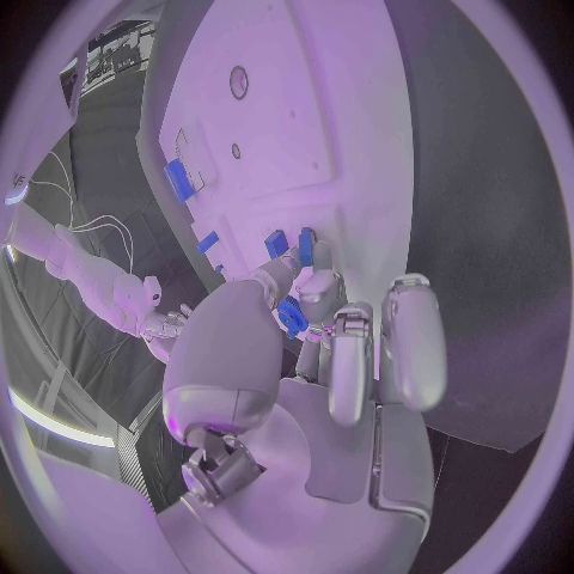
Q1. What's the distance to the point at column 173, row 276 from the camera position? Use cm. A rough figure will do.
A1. Approx. 101 cm

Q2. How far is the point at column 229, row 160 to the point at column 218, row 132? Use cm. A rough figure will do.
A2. Approx. 3 cm

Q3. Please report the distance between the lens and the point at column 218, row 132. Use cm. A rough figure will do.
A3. Approx. 13 cm

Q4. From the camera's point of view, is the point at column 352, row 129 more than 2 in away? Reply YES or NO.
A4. YES

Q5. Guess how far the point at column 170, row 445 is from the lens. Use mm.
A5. Approx. 724 mm

